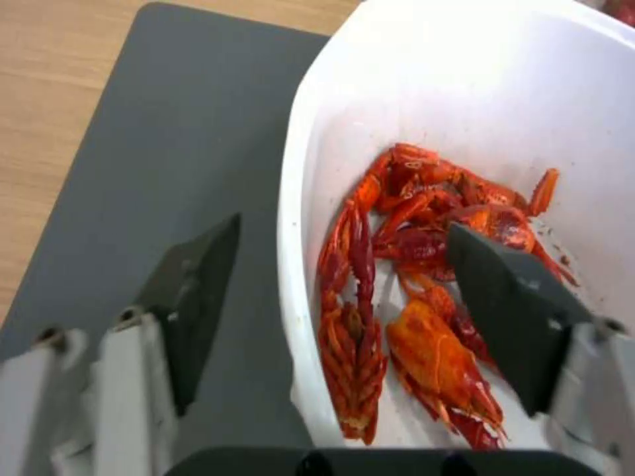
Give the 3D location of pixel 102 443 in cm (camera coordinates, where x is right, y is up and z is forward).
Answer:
(-4.0, -2.9, 6.1)

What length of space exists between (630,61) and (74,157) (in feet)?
1.032

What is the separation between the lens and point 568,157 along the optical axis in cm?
18.2

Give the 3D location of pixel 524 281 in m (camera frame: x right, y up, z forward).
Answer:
(0.061, -0.009, 0.092)

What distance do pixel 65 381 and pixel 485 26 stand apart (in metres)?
0.202

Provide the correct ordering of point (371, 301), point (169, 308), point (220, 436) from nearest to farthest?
point (169, 308)
point (220, 436)
point (371, 301)

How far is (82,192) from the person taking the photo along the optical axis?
0.625 ft

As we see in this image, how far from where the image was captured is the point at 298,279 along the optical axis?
0.087 m

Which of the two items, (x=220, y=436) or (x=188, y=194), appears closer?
(x=220, y=436)

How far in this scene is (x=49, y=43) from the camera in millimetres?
240

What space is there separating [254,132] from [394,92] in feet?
0.339

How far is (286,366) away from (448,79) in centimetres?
14.5

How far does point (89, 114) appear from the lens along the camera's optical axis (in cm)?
21.8

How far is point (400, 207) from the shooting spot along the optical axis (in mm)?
191

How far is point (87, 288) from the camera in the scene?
168 mm

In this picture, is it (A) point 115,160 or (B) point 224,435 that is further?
(A) point 115,160

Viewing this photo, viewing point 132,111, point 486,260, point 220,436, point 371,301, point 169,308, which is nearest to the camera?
point 169,308

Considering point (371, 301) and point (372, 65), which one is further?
point (371, 301)

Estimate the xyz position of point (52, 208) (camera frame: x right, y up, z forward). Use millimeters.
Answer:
(-152, 13, 185)

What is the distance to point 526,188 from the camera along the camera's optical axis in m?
0.195

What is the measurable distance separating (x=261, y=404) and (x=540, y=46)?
0.200m

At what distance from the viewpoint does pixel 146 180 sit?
20.0cm

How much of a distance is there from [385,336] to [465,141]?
0.325 feet
